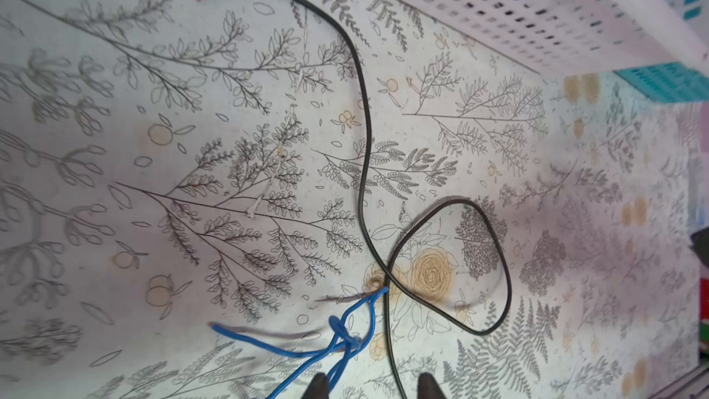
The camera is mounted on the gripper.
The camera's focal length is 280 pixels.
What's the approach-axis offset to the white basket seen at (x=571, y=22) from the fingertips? ~13.8 centimeters
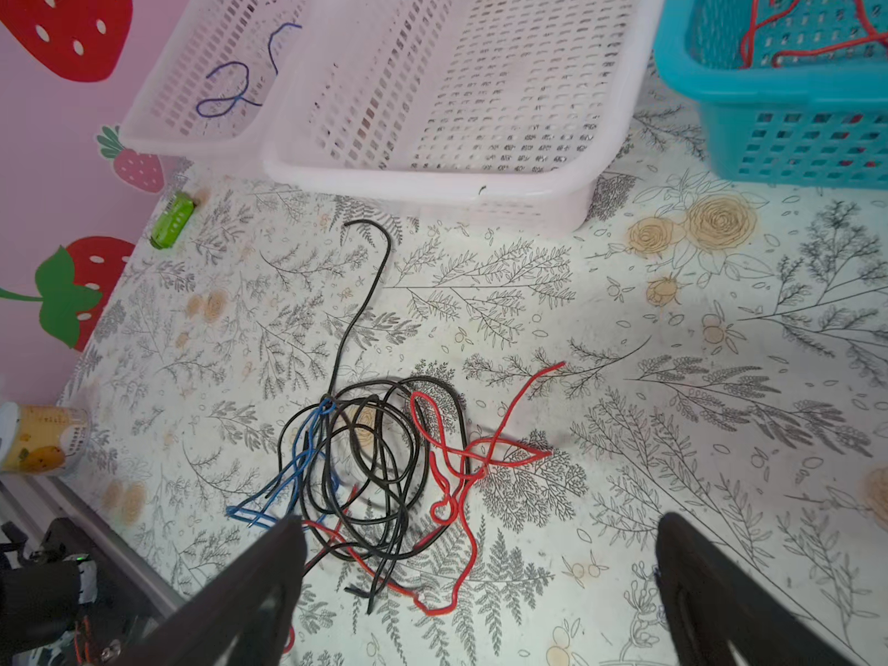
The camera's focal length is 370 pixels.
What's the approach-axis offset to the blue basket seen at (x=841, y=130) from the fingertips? ~12.5 centimeters
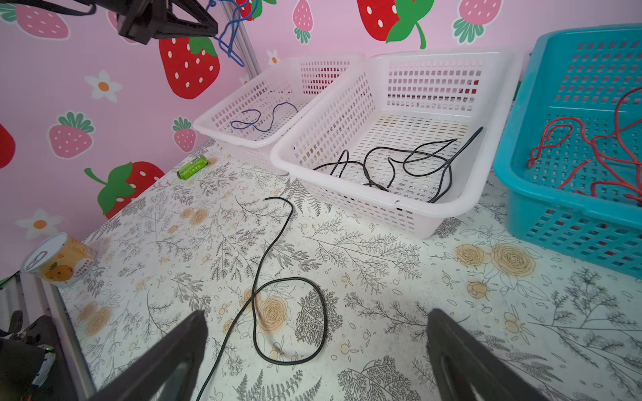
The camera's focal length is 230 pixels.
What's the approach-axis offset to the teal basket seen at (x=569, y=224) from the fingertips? ~10.5 centimeters
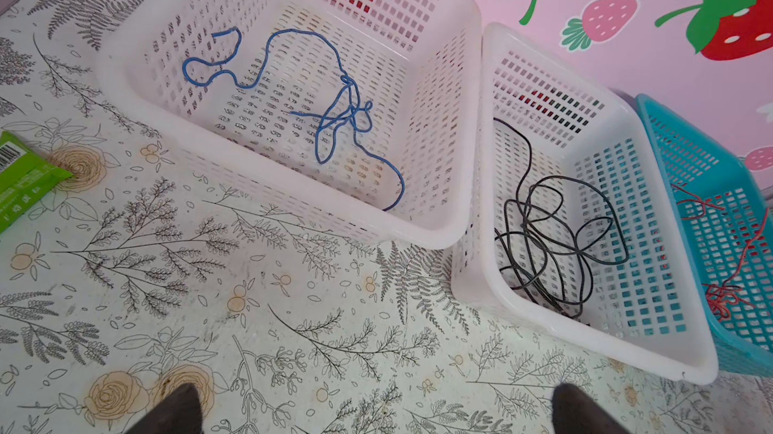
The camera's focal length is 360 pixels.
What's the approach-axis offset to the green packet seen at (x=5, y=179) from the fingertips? ~16.5 centimeters
